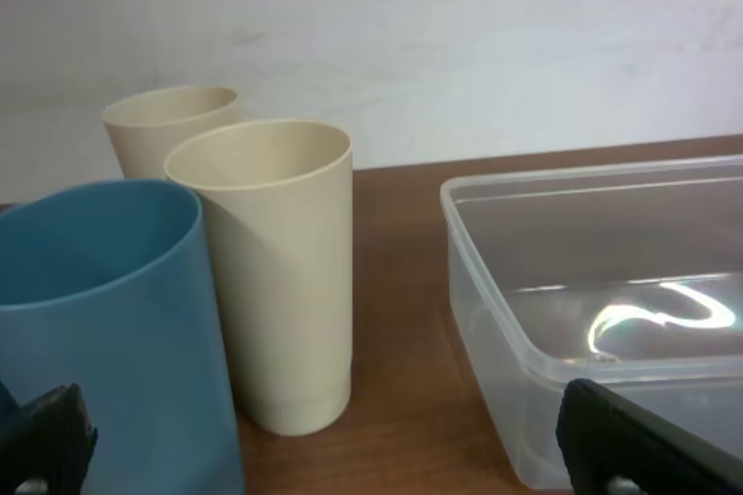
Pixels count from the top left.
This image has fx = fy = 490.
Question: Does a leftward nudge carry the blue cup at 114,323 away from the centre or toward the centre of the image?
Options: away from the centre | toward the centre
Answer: away from the centre

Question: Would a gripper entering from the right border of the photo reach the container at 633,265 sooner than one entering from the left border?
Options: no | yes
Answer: yes

